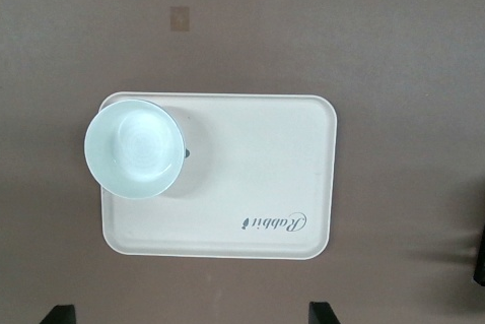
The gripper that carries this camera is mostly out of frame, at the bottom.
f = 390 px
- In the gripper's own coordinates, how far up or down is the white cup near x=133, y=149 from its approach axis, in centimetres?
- The gripper should go 4.7 cm up.
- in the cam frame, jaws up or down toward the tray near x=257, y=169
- Looks like up.
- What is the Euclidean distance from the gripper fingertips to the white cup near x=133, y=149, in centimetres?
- approx 36.3 cm
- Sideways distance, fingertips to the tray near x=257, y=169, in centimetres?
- Looks like 6.0 cm right.
